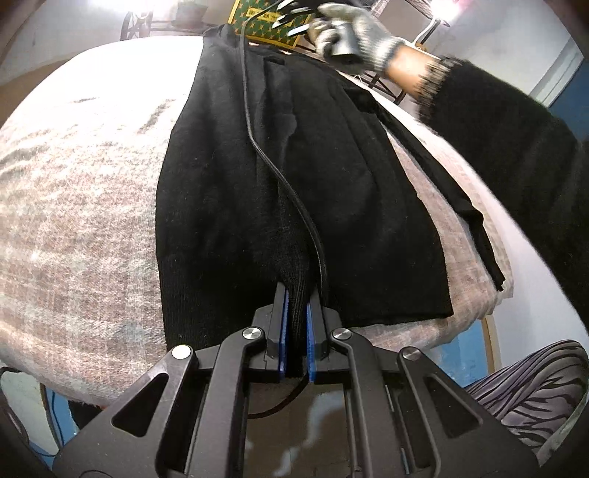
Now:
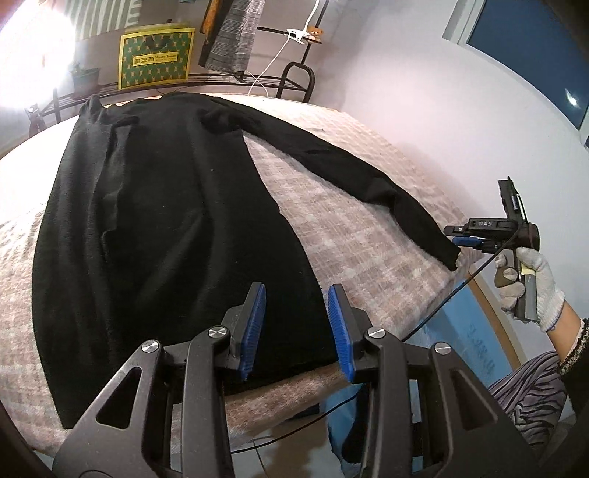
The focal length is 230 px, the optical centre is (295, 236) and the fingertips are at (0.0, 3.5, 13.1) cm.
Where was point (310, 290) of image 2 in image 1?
[441, 258]
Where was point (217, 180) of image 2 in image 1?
[376, 150]
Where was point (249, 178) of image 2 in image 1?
[394, 159]
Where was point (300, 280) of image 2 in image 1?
[432, 248]
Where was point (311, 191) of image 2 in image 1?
[428, 188]
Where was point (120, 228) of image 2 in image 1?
[297, 147]
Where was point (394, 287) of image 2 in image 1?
[472, 282]
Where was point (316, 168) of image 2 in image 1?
[429, 172]
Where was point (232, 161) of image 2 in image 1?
[379, 139]
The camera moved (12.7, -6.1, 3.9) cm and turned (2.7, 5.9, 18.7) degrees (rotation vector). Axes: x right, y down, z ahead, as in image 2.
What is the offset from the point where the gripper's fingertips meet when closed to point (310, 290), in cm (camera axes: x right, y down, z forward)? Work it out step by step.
In image 1: (441, 258)
Lens distortion: too large to triangulate
Estimated depth: about 19.6 cm
Right of the camera = (x - centre x) * depth / focal length = (310 - 295) * 19.6 / 230 = 1.3 cm
Down from the camera = (y - centre y) * depth / focal length = (290 - 236) * 19.6 / 230 = 4.6 cm
Offset = (right, down, depth) - fingertips = (1.3, 4.6, 19.6) - (0.0, 3.5, 13.1) = (1.3, 1.1, 6.5) cm
Would closing now pinch that exact spot? no
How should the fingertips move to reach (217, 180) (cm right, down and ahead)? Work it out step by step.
In image 1: (376, 150)
Lens distortion: too large to triangulate
Estimated depth: about 24.6 cm
Right of the camera: about -8.9 cm
Down from the camera: about -6.4 cm
Offset = (right, down, depth) - fingertips = (-8.9, -6.4, 24.6) - (0.0, 3.5, 13.1) = (-8.9, -9.9, 11.5) cm
Would closing now pinch that exact spot? no
